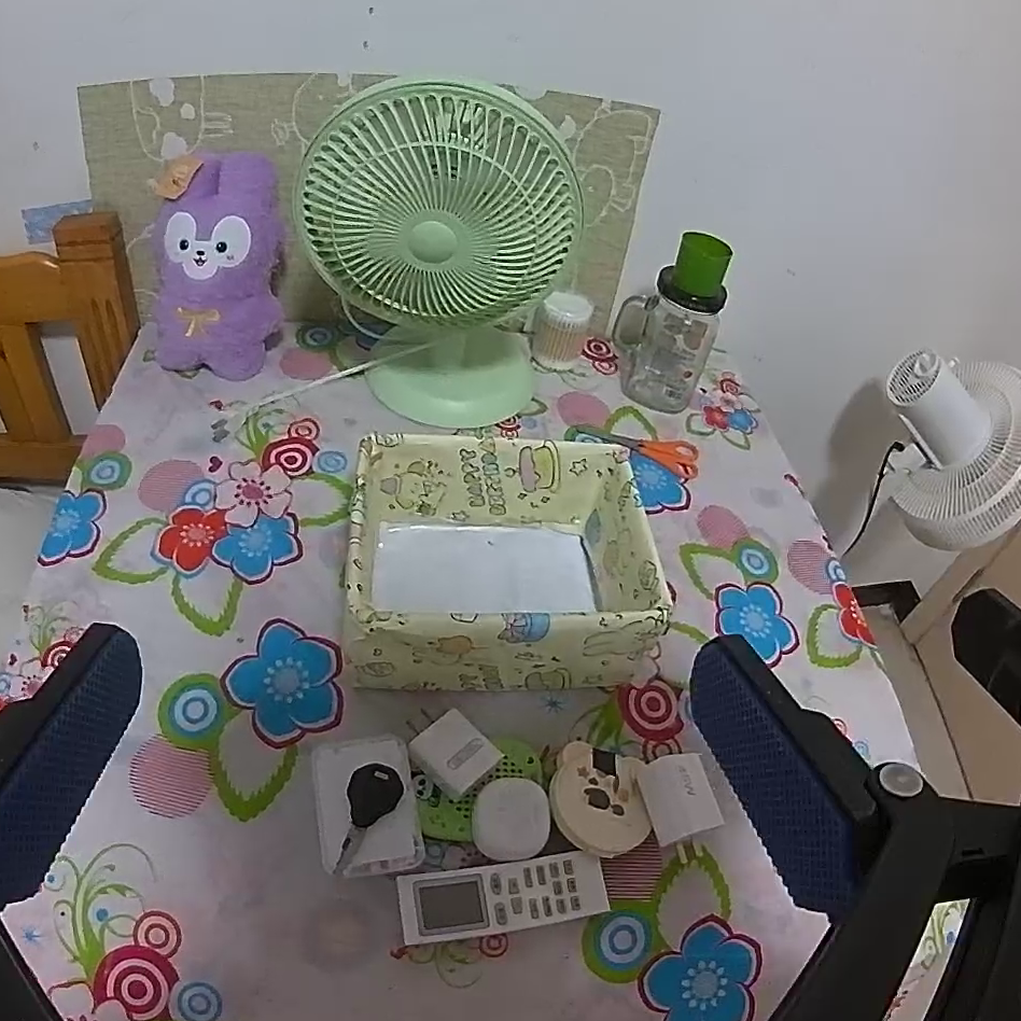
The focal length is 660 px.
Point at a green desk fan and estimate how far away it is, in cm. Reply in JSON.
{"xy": [436, 194], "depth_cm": 42.8}
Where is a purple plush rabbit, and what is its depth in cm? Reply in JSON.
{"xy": [221, 233], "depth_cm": 59.3}
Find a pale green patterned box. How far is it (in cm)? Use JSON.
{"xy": [574, 486], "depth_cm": 49.5}
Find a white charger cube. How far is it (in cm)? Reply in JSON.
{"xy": [455, 753], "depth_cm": 36.5}
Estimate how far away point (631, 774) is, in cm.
37.5
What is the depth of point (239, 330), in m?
0.626
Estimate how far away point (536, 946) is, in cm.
30.0
